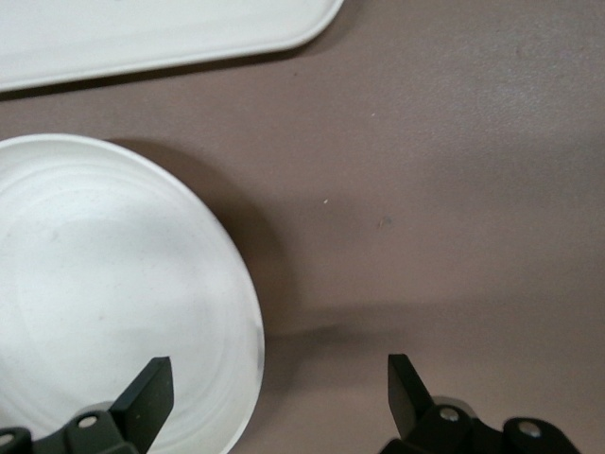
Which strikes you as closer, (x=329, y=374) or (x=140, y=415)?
(x=140, y=415)

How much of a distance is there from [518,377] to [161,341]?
196mm

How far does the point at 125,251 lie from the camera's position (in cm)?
19.9

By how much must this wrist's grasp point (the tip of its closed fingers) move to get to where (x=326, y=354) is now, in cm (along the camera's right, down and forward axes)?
(2.3, 1.0, 3.9)

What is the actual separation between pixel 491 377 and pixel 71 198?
24.4cm

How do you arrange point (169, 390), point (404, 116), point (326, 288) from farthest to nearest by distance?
point (326, 288) > point (404, 116) > point (169, 390)

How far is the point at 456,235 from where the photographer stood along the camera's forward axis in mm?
182

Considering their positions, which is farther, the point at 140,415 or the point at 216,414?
the point at 216,414

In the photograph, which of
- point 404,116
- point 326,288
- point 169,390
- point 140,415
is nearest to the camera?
point 140,415

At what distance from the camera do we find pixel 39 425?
22.4cm

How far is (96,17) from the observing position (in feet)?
0.59

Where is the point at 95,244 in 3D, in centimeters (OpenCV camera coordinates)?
(-11.5, 0.9, 20.0)

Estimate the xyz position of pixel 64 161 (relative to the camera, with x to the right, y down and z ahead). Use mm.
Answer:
(-120, -34, 181)

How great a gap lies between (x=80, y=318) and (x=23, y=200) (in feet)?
0.24

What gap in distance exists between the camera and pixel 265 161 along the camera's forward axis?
18.7 centimetres

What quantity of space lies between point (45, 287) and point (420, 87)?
0.23 meters

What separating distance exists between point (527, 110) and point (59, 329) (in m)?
0.28

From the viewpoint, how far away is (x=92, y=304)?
207mm

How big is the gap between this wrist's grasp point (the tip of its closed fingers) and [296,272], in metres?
0.05

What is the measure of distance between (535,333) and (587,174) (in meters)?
0.08

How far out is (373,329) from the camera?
197mm

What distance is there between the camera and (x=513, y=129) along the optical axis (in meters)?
0.17

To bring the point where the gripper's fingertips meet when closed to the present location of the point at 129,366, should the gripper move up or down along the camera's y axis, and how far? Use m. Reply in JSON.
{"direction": "down", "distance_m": 0.021}

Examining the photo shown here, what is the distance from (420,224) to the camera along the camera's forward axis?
0.18m

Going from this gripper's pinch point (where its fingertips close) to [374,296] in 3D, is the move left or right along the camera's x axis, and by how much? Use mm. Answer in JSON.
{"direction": "right", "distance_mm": 48}

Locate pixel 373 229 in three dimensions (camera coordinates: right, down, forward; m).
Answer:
(0.035, 0.000, 0.187)
